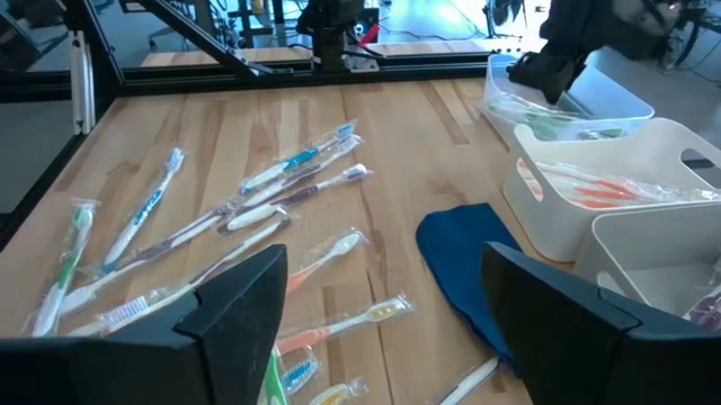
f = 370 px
Still short of the blue-and-white toothbrush at 174,162 after the jaws advance 20 cm straight ahead?
Answer: yes
Side of the blue-accented toothbrush at 284,167 with respect to the end effector: left or right?
Answer: left
Could you work out how far sideways the hand must move to line up with the blue-and-white toothbrush at 174,162, in cm?
Answer: 24.6 left
How far ahead of the fingertips is the blue-accented toothbrush at 284,167, measured along the gripper's pointing direction, in cm?
Answer: 35.8
